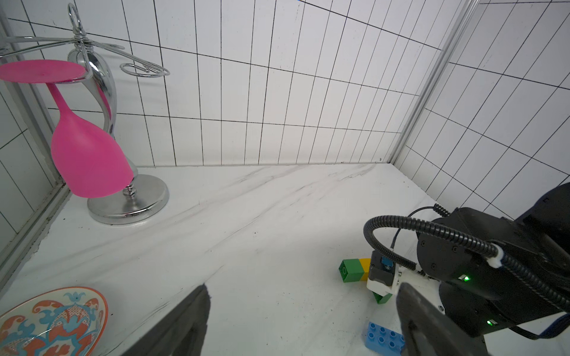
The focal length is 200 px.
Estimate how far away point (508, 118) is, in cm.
59.7
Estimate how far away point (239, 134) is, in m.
0.620
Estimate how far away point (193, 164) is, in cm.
61.7
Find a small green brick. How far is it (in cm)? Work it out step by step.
Location: (351, 268)
Endpoints: (339, 271), (363, 269)
Apparent size = √((363 - 339)² + (271 - 269)²) = 24 px
True size ≈ 4.8 cm
Depth = focal length × true size / apparent size = 200 × 4.8 / 24 = 40.0 cm
